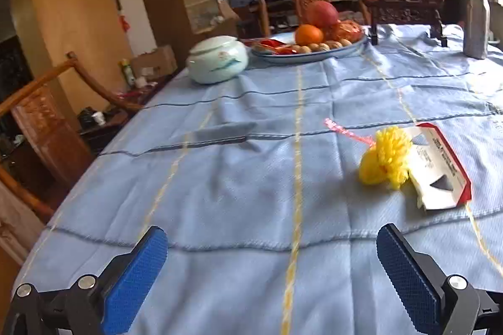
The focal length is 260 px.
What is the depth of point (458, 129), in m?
0.267
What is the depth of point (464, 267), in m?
0.136
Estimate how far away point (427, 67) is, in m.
0.438
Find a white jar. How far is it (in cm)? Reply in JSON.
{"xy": [219, 58], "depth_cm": 50.4}
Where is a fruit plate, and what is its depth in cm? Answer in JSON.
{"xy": [317, 55], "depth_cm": 53.2}
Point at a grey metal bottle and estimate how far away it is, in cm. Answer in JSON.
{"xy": [475, 37], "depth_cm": 43.4}
